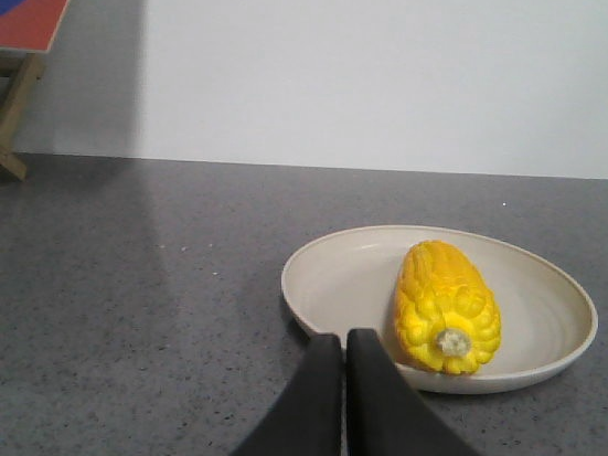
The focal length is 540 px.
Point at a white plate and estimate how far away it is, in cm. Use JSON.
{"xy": [339, 279], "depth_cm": 38.1}
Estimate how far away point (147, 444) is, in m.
0.247
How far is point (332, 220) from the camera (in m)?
0.524
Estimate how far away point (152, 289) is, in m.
0.379
